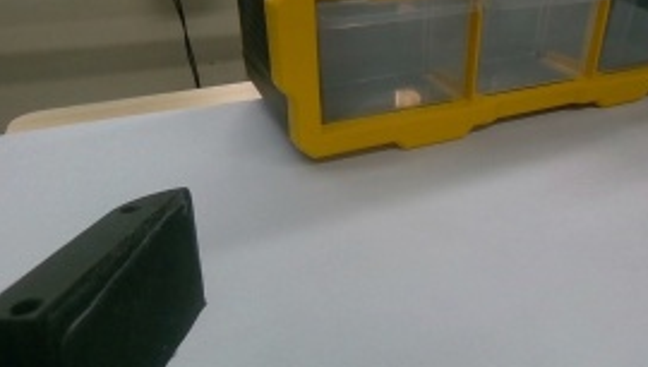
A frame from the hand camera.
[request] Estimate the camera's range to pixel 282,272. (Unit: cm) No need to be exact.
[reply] ~26 cm
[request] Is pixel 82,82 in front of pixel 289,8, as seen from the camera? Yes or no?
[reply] No
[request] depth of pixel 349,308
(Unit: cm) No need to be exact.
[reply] ~24 cm
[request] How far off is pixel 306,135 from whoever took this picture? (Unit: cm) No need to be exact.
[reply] ~34 cm
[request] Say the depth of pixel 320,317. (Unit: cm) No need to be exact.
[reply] ~24 cm
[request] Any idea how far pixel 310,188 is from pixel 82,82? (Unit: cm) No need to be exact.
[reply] ~130 cm
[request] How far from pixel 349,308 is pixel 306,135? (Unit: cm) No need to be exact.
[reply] ~13 cm
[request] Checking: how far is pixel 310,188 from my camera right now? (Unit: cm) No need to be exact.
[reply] ~33 cm
